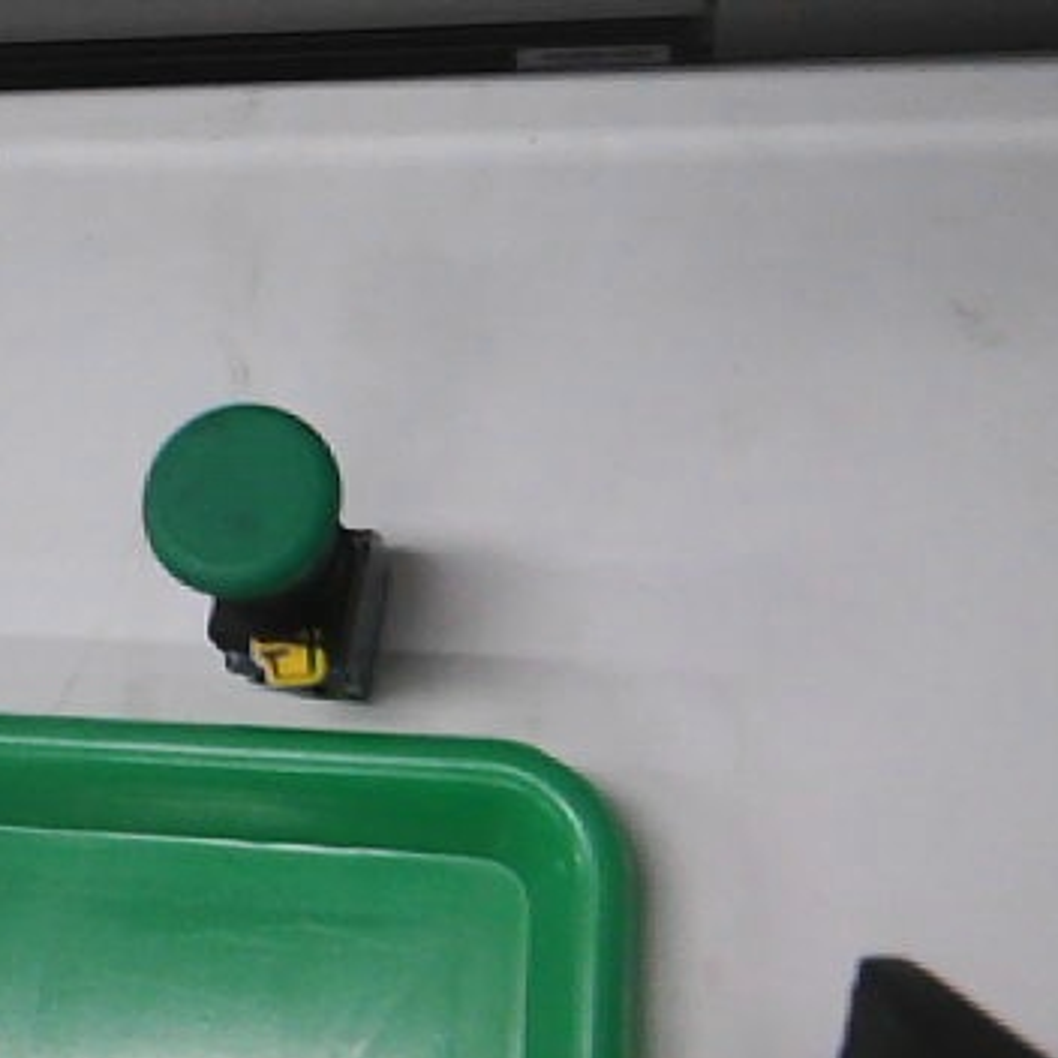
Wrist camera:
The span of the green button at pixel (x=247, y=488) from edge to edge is 0.04 m.
